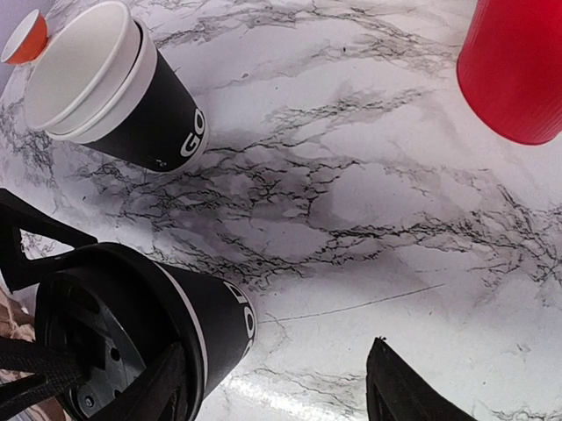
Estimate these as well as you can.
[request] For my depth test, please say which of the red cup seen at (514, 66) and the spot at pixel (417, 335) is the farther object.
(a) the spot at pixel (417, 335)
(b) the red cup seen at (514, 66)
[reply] (a) the spot at pixel (417, 335)
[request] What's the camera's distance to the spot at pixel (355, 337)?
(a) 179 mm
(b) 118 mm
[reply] (a) 179 mm
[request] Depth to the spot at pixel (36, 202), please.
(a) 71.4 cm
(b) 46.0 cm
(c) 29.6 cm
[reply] (c) 29.6 cm
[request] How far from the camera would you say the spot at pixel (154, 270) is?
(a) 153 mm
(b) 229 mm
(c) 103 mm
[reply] (c) 103 mm
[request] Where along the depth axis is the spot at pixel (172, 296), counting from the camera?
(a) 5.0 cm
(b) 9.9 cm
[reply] (b) 9.9 cm
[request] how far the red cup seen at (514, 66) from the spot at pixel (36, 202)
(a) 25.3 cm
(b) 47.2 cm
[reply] (b) 47.2 cm
